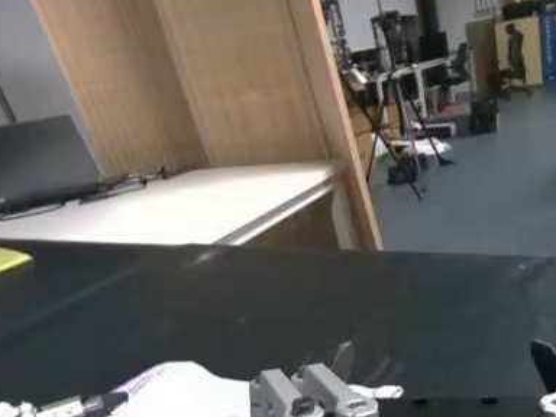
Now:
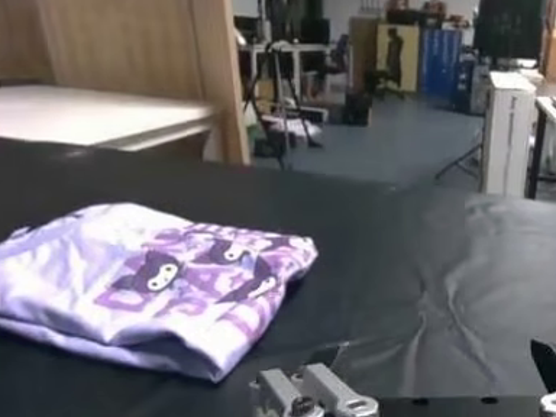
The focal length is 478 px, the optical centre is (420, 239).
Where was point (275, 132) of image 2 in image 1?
[406, 156]
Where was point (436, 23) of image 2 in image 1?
out of view
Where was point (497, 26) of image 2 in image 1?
out of view
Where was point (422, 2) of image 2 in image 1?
out of view
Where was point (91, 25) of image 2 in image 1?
[229, 106]
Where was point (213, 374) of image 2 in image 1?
out of view
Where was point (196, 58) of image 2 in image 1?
[318, 116]
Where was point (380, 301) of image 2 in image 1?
out of view
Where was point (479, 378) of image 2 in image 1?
out of view
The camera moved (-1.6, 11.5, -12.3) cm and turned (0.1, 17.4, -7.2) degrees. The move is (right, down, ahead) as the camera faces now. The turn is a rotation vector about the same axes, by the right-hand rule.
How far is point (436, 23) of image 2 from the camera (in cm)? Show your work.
Same point in image 1: out of view, so can't triangulate
Depth ~ 692.8 cm
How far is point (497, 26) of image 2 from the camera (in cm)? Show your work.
Same point in image 1: out of view, so can't triangulate
Depth ~ 218.2 cm
